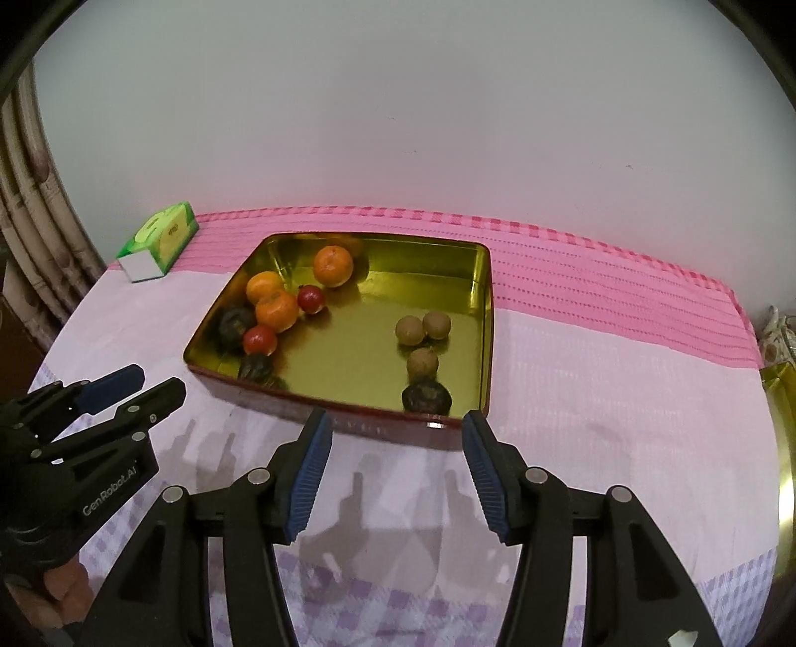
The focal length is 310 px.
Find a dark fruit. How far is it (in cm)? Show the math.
Location: (427, 396)
Endpoints: (402, 393), (451, 398)
Size in the image = √((451 − 402)² + (398 − 393)²) = 49 px
Actual size ≈ 3.5 cm
Distance = focal length × actual size / size in the image = 310 × 3.5 / 49 = 22.1 cm
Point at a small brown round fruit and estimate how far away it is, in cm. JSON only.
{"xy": [410, 333], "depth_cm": 24.7}
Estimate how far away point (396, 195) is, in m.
0.385
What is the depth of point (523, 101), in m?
0.245
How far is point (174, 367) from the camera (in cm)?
26.2
